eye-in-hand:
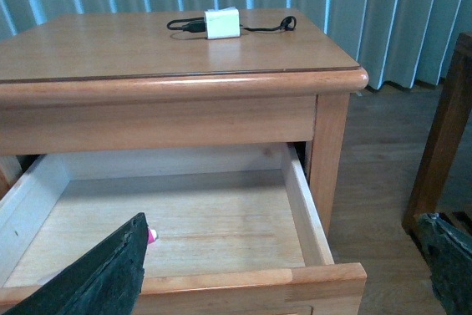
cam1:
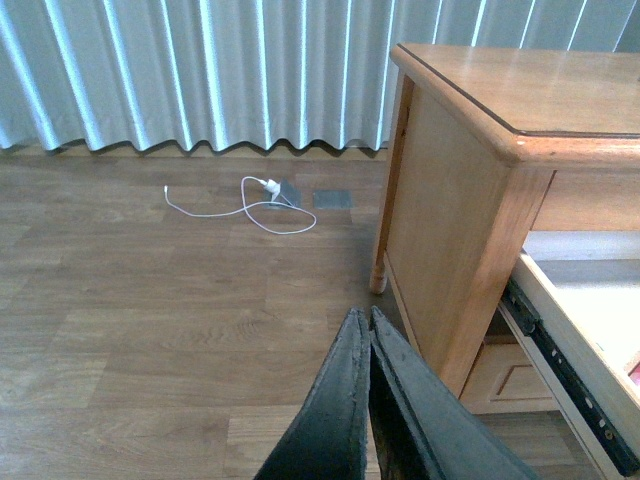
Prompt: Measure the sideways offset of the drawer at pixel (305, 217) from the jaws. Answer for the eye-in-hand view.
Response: 2.0 in right

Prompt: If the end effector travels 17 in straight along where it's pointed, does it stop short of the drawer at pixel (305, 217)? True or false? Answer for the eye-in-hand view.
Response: false

